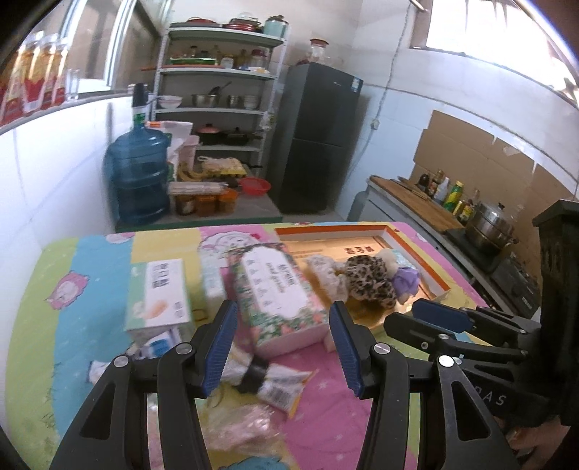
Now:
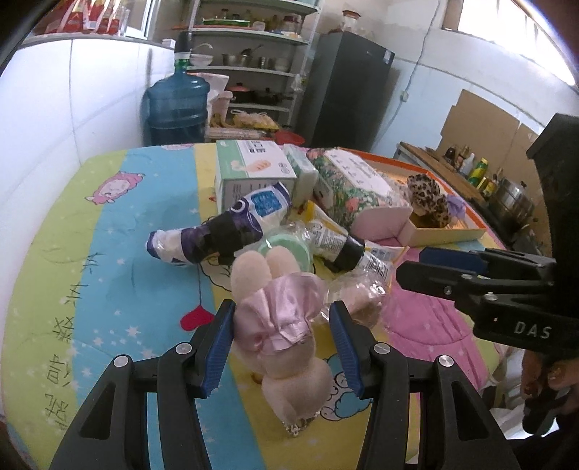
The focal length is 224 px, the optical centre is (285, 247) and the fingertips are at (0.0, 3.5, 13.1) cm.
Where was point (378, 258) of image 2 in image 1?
[280, 385]
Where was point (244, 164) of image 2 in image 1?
[145, 308]
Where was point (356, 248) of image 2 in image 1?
[258, 375]
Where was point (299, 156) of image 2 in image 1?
[209, 272]
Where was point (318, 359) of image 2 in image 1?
out of view
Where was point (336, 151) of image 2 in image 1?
[256, 251]
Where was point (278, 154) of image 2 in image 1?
[179, 287]
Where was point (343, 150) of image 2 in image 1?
[266, 248]
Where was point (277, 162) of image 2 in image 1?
[174, 301]
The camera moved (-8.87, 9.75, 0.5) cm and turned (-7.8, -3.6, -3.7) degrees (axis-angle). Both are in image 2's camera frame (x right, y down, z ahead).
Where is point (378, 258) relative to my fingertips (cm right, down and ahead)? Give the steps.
Same point in image 1: (280, 385)
Lens distortion: too large to triangulate
Estimated depth ≈ 20.1 cm
Right of the camera ≈ 8.9 cm
Down from the camera ≈ 1.1 cm
From the fingertips = (right, down, depth) − fingertips = (8.9, 1.1, 20.1) − (0.0, 3.5, 13.1) = (8.9, -2.4, 7.0) cm
Would closing now pinch that exact spot? no
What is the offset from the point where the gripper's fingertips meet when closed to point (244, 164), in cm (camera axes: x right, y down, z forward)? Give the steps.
Same point in image 1: (145, 308)
Lens distortion: too large to triangulate
Estimated depth ≈ 18.6 cm
Right of the camera ≈ -3.6 cm
Down from the camera ≈ -7.3 cm
From the fingertips = (right, down, depth) − fingertips = (-3.6, -7.3, 18.6) − (0.0, 3.5, 13.1) = (-3.6, -10.8, 5.5) cm
Would closing now pinch that exact spot? no
